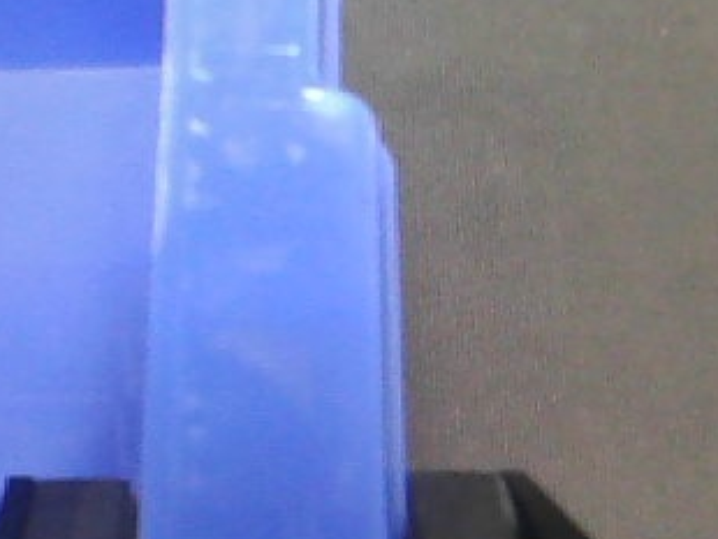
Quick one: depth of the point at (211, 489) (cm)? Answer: About 9.8 cm
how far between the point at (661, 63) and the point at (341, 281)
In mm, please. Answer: About 464 mm
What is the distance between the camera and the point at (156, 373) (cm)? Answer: About 10.0 cm
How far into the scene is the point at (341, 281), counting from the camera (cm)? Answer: About 10.3 cm
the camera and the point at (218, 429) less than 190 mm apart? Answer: Yep
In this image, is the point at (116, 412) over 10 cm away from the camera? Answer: Yep
